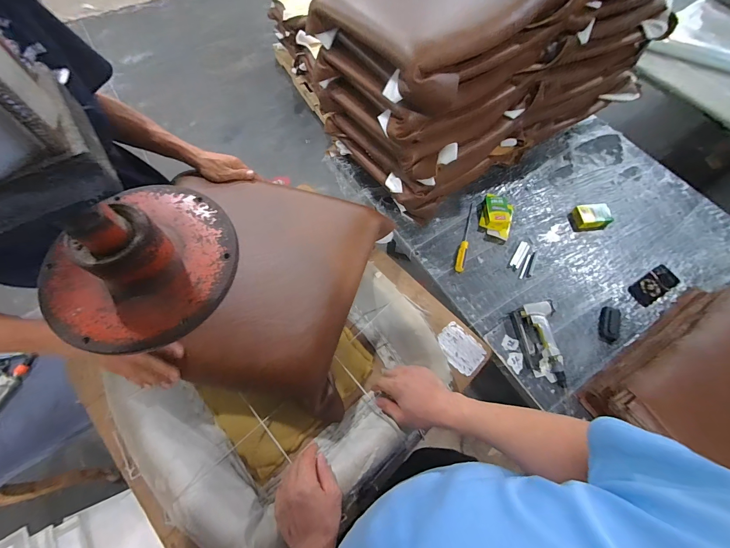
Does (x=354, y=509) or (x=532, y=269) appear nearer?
(x=354, y=509)

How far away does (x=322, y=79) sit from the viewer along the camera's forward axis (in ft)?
3.103

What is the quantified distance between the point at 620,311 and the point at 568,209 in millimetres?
390

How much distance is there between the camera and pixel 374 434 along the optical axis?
559mm

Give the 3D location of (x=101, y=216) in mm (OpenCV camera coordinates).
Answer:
(-165, -36, 203)

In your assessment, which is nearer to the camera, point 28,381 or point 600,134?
point 28,381

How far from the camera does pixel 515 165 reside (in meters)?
1.197

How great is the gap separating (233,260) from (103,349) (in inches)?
4.17

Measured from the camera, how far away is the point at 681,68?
172.7cm

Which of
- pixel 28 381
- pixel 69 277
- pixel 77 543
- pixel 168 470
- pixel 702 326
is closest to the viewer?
pixel 69 277

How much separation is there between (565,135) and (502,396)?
3.821ft

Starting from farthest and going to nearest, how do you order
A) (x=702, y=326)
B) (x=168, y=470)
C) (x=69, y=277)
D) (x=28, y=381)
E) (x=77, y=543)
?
(x=77, y=543)
(x=28, y=381)
(x=702, y=326)
(x=168, y=470)
(x=69, y=277)

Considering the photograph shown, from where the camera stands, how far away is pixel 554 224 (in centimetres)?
115.8

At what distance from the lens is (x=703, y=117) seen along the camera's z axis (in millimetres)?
1632

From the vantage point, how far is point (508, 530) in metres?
0.237

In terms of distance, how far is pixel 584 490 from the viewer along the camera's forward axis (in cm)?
24.9

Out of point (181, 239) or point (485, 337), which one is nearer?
point (181, 239)

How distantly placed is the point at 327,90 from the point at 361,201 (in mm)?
387

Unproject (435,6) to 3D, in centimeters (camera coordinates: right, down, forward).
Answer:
(22.1, -83.7, 101.1)

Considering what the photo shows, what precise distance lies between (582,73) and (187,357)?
1.330 meters

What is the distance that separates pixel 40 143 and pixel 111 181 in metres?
0.028

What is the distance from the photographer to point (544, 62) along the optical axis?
83.6 centimetres

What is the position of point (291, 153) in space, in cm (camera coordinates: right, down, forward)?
(-52.8, -86.0, 231.4)
